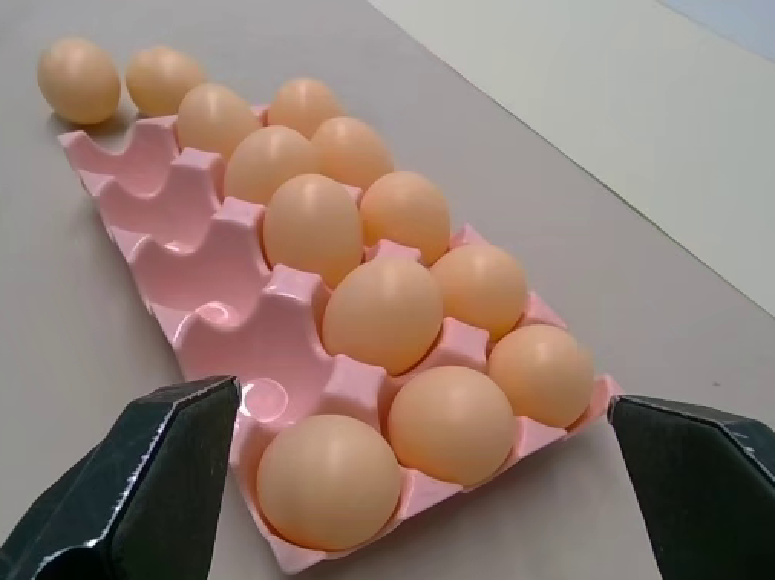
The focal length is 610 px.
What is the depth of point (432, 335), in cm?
21.3
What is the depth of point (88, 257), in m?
0.267
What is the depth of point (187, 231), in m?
0.263
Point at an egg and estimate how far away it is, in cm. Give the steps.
Pixel: (307, 501)
Edge pixels: (256, 482), (400, 482)
Apparent size = 400 - 256 = 144 px
True size ~ 4.0 cm
Distance = focal length * true size / apparent size = 610 * 4.0 / 144 = 16.9 cm
